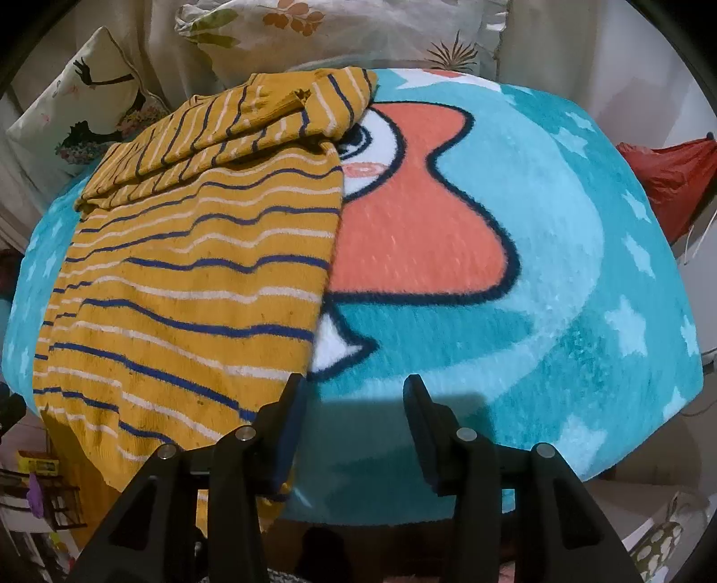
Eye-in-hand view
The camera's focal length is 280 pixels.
- Distance of the sweater at pixel (193, 278) from the lens? If it isn't there, say 'none'.
- Its depth is about 0.165m.
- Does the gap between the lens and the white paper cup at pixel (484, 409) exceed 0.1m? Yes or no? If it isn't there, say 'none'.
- none
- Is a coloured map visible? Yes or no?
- no
